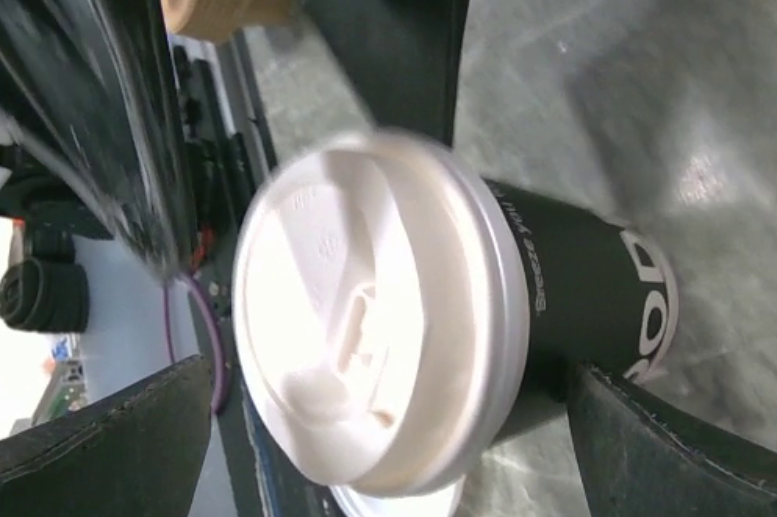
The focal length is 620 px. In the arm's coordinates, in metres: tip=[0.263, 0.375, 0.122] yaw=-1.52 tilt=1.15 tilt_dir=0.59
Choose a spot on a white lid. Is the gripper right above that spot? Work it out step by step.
White lid: pixel (380, 297)
Going straight down, the gripper lands at: (389, 369)
Gap right in the picture: about 0.021 m
Gap up in the picture: about 0.017 m
Picture right, in the arm's axes = (cos(yaw), sin(yaw)) = (cos(-1.52), sin(-1.52)) = (0.051, -0.999)
Picture up, in the arm's axes = (-sin(yaw), cos(yaw)) = (0.999, 0.051)
Move = gap right * picture right + gap up * picture up = 0.021 * (0.051, -0.999) + 0.017 * (0.999, 0.051) = (0.018, -0.020) m
New position = tip + move = (0.263, 0.375) + (0.018, -0.020) = (0.281, 0.355) m
Length of the move = sqrt(0.018^2 + (-0.020)^2) = 0.027 m
Lined up (within 0.02 m)? 0.027 >= 0.02, so no
